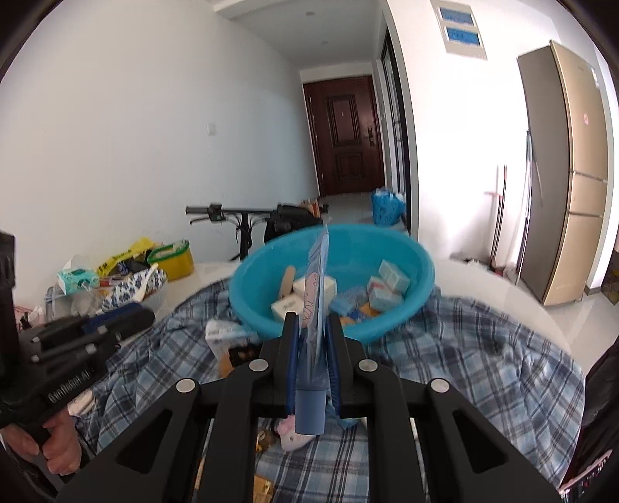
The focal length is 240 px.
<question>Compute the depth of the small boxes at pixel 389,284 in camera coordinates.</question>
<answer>40.3 cm</answer>
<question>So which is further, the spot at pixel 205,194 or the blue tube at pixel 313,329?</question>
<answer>The spot at pixel 205,194</answer>
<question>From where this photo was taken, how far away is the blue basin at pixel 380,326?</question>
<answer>25.4 cm</answer>
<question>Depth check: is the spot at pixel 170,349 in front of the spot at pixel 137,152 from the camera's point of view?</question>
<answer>Yes</answer>
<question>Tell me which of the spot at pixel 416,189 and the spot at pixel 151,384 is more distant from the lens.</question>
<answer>The spot at pixel 416,189</answer>
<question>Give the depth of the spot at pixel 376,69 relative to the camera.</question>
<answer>253.7 cm</answer>
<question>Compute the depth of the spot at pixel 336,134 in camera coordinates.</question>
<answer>372.3 cm</answer>
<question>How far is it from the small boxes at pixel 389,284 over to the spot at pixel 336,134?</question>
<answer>399.7 cm</answer>
